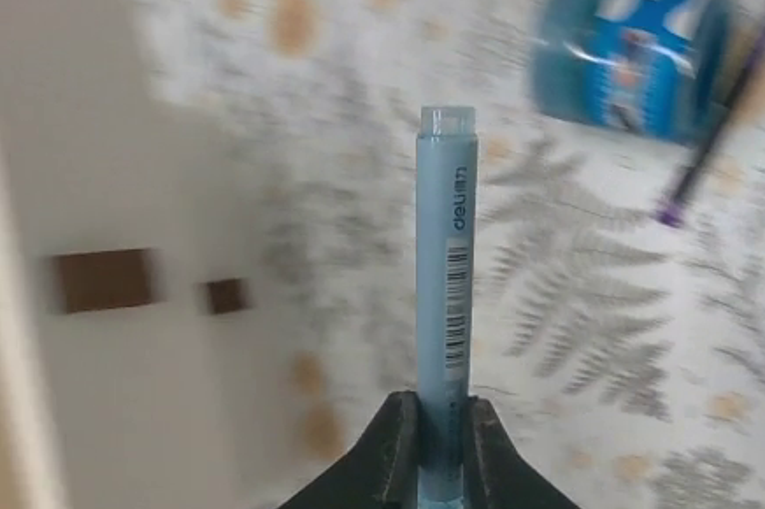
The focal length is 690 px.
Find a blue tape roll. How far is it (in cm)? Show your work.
Position in the image: (629, 48)
Endpoints: (538, 34), (722, 68)
Span in the image = √((722 - 538)² + (68 - 34)²) = 187 px
Real span ≈ 7.9 cm
Depth = focal length × real span / span in the image = 690 × 7.9 / 187 = 29.1 cm
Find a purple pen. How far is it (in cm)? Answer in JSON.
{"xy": [672, 211], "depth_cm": 33.1}
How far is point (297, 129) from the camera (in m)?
0.44
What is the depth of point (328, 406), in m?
0.45
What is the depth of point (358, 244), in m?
0.42
